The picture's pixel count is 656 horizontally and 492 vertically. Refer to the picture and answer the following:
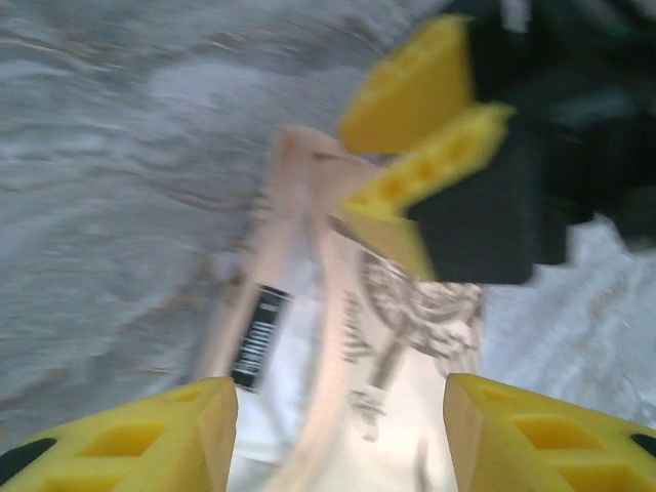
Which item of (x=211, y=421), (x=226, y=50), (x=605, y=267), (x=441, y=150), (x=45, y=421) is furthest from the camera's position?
(x=605, y=267)

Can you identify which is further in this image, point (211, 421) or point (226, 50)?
point (226, 50)

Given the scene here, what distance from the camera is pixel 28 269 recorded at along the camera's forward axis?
0.205 meters

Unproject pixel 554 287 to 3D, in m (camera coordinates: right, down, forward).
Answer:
(0.159, 0.029, 0.287)

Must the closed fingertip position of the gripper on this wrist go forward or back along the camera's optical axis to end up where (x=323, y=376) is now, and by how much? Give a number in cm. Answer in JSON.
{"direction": "forward", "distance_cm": 10.4}

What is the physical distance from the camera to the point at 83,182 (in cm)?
22.2

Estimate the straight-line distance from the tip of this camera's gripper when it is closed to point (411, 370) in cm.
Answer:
12.8

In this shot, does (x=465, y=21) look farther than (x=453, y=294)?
No

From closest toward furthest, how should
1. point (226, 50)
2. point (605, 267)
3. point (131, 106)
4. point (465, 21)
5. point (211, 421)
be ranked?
1. point (211, 421)
2. point (465, 21)
3. point (131, 106)
4. point (226, 50)
5. point (605, 267)

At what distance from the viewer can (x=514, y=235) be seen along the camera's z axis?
11.5 cm

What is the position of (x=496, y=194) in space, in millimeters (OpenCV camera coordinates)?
(42, -14, 104)

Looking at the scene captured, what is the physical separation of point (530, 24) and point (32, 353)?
257 mm

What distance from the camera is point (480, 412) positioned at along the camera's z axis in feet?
0.233

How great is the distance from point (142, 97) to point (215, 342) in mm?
154

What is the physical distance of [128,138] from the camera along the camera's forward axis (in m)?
0.235

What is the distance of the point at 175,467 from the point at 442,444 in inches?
7.09

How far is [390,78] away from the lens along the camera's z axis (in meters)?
0.162

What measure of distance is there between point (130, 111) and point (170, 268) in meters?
0.099

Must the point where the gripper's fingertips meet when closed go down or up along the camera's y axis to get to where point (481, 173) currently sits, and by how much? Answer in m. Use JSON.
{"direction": "up", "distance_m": 0.054}

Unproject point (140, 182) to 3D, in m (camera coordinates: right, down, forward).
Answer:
(-0.111, -0.037, 0.230)

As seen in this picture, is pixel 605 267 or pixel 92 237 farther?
pixel 605 267

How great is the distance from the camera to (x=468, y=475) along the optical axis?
0.078 metres

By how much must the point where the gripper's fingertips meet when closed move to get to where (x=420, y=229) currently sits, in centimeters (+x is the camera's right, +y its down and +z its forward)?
(2.4, -4.0, 2.4)

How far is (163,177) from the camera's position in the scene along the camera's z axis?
0.768ft

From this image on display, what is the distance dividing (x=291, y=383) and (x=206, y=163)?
138mm

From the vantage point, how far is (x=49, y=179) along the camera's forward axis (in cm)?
21.8

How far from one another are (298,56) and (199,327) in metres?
0.192
